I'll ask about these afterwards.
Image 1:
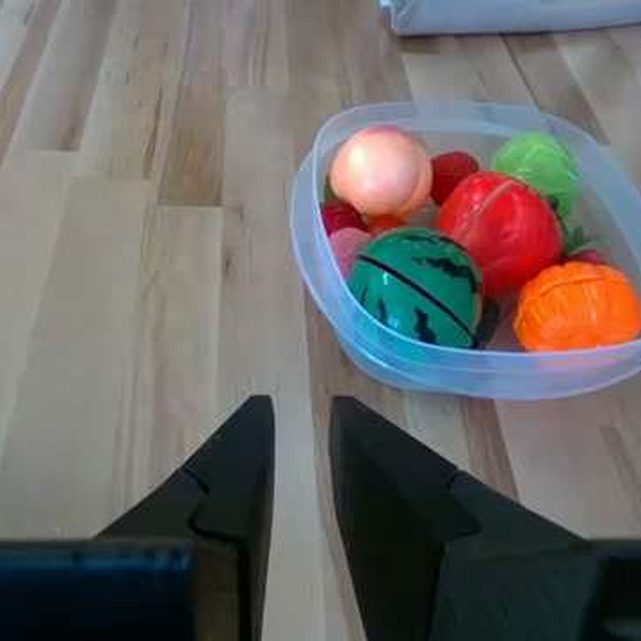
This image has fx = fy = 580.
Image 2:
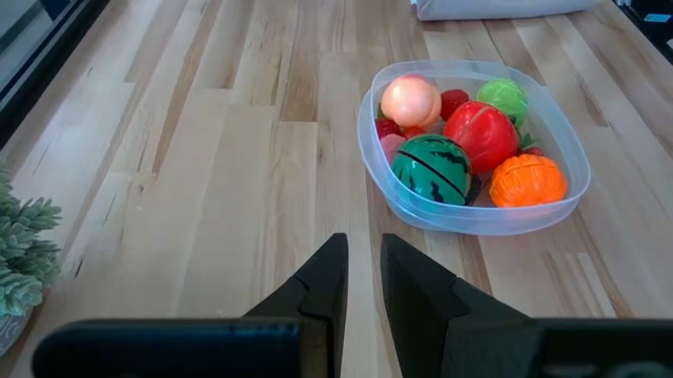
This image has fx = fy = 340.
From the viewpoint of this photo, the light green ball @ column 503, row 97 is 11.5 in away.
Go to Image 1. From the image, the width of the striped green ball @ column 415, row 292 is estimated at 2.3 in.
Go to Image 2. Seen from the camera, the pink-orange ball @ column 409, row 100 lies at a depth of 11.3 in.
